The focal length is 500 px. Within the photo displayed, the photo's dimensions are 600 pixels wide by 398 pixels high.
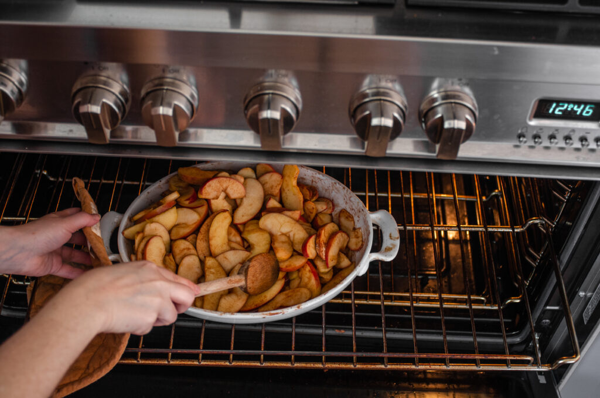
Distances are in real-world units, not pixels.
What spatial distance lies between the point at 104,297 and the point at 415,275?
0.72m

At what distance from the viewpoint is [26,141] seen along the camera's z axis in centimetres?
78

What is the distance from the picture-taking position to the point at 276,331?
1.14 meters

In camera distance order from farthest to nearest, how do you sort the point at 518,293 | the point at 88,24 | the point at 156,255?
the point at 518,293
the point at 156,255
the point at 88,24

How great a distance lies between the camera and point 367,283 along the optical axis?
1.22m

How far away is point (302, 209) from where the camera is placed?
1.08 metres

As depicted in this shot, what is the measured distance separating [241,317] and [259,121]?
1.33 feet

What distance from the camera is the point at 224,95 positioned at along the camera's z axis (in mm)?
662

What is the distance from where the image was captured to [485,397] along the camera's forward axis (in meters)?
1.10

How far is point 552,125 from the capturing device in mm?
664

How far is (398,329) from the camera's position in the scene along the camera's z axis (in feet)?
3.72

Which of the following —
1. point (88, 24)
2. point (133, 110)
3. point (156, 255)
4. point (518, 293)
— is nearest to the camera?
point (88, 24)

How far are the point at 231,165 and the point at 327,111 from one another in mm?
499

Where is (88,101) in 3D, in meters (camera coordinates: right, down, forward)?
(-0.27, -0.12, 0.62)

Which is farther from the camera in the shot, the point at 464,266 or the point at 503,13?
the point at 464,266

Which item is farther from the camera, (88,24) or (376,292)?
(376,292)

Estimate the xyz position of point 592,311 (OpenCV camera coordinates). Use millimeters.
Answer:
(554, 212, 938)

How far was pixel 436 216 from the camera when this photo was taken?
4.50 feet

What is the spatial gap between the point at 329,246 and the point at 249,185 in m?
0.23

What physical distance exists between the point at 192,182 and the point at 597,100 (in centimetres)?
77

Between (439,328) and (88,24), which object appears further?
(439,328)

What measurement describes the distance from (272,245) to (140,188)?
1.23ft

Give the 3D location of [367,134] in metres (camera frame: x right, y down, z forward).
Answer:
(0.09, -0.08, 0.65)
